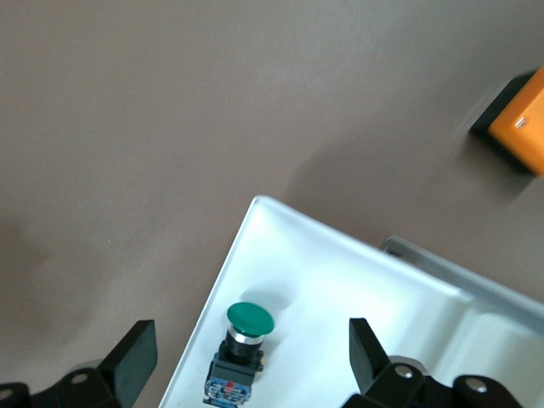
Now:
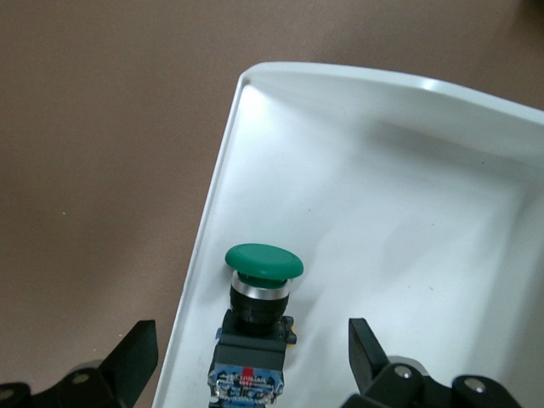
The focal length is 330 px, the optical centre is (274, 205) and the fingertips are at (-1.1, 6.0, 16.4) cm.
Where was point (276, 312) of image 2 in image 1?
[253, 351]
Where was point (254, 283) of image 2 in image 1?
[242, 332]
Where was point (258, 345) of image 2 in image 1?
[238, 369]
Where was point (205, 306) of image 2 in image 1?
[208, 335]
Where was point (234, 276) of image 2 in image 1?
[230, 325]
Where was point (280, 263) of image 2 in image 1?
[260, 322]
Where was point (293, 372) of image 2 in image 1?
[259, 386]
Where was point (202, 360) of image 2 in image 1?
[200, 369]
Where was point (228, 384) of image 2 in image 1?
[216, 390]
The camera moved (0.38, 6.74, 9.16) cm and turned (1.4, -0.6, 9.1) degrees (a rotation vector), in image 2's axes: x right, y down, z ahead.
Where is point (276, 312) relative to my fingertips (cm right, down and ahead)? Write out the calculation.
In image 1: (253, 351)
Lens distortion: small
Without the rotation = (253, 351) rotated by (-1.4, 0.6, -9.1) degrees = (280, 362)
Disparity in y = 362 - 312 = 50 px
Pixels from centre = 362 - 205 = 157 px
Depth = (focal length × move down - pixels from centre × move ahead) / disparity = (330 × 6.74 - 157 × 9.16) / 50 = (2224.2 - 1438.12) / 50 = 786.08 / 50 = 15.7 cm
Right of the camera = (x - centre x) × depth / focal length = (276 - 274) × 15.7 / 330 = 0.1 cm
Down from the camera = (y - centre y) × depth / focal length = (312 - 205) × 15.7 / 330 = 5.1 cm
From the fingertips = (right, down, depth) - fingertips = (0.1, 5.1, 15.7) - (-1.1, 6.0, 16.4) = (1.2, -0.9, -0.7) cm
Between the fingers? yes
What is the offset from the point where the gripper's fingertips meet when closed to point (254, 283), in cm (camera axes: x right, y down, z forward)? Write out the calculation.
In image 1: (242, 332)
Lens distortion: small
Without the rotation = (242, 332) rotated by (-1.4, 0.6, -9.1) degrees = (266, 344)
Disparity in y = 344 - 283 = 61 px
Pixels from centre = 344 - 205 = 139 px
Depth = (focal length × move down - pixels from centre × move ahead) / disparity = (330 × 6.74 - 139 × 9.16) / 61 = (2224.2 - 1273.24) / 61 = 950.96 / 61 = 15.6 cm
Right of the camera = (x - centre x) × depth / focal length = (254 - 274) × 15.6 / 330 = -0.9 cm
Down from the camera = (y - centre y) × depth / focal length = (283 - 205) × 15.6 / 330 = 3.7 cm
From the fingertips = (right, down, depth) - fingertips = (-0.9, 3.7, 15.6) - (-1.1, 6.0, 16.4) = (0.2, -2.3, -0.8) cm
Between the fingers? no
